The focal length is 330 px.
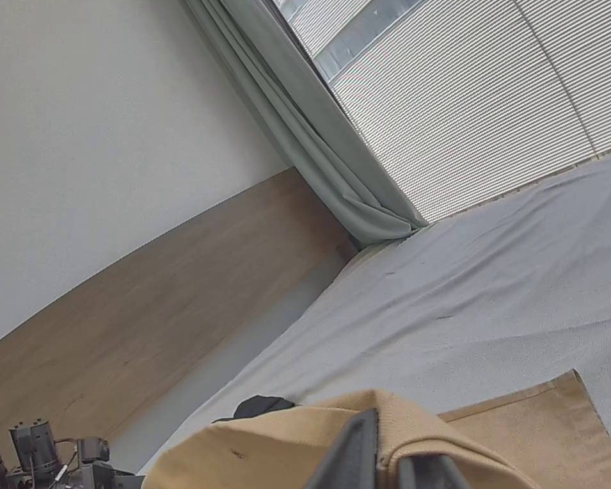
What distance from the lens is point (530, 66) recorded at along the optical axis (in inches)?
30.83

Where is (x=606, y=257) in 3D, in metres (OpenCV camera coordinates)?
(0.445, 0.022, 0.368)

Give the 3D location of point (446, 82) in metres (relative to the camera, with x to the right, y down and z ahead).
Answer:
(0.460, -0.558, 0.986)

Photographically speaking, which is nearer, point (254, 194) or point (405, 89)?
point (405, 89)

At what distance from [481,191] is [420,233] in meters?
0.274

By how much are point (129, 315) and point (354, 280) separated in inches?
27.94

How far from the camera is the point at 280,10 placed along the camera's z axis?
1.312 meters

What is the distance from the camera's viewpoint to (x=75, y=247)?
949mm

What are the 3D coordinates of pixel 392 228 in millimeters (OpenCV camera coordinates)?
(331, -60, 1241)

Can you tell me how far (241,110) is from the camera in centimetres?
141.8

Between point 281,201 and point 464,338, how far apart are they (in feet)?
3.300

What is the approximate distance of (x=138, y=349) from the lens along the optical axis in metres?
0.923

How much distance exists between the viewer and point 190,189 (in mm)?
1205

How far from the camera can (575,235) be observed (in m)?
0.473

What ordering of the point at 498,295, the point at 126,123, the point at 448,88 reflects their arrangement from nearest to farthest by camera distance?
the point at 498,295, the point at 448,88, the point at 126,123

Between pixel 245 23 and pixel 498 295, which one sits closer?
pixel 498 295

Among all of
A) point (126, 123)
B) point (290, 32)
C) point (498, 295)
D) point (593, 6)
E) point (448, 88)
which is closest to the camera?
point (498, 295)

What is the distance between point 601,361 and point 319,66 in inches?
54.83

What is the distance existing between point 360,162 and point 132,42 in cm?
108.0

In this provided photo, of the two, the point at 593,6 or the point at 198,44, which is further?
the point at 198,44

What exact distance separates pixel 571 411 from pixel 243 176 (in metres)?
1.286

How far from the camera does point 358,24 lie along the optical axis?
3.641 feet

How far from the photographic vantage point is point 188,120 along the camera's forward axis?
1.271m
